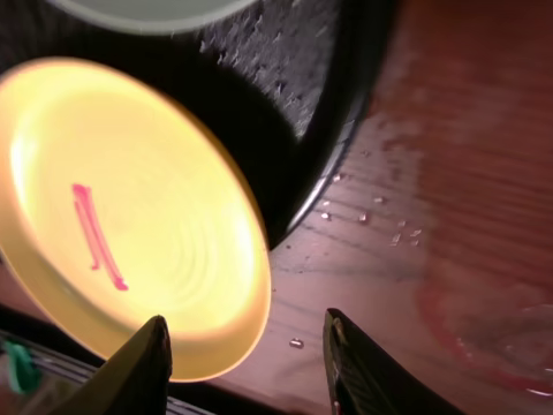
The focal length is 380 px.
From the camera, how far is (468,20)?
12.9cm

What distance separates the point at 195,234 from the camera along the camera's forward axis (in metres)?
0.196

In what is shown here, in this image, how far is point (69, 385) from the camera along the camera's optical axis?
1.187 feet

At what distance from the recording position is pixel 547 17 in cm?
12.5

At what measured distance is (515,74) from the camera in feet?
0.448

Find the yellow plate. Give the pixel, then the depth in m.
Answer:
(120, 219), 0.206 m

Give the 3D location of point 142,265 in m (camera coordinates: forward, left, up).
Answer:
(0.220, 0.082, -0.035)

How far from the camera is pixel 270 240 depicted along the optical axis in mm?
199

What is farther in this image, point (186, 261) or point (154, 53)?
point (186, 261)

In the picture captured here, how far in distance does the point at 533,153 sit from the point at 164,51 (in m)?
0.152

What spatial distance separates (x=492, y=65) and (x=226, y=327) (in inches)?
6.96

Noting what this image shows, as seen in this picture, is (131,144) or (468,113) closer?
(468,113)

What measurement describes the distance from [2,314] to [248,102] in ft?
1.136

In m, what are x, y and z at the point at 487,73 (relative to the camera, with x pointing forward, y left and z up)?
(0.138, -0.073, 0.047)

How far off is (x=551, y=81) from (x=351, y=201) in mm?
82

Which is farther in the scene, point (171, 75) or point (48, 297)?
point (48, 297)

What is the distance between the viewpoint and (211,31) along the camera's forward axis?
146 millimetres

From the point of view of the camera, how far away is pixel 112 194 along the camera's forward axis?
0.197m
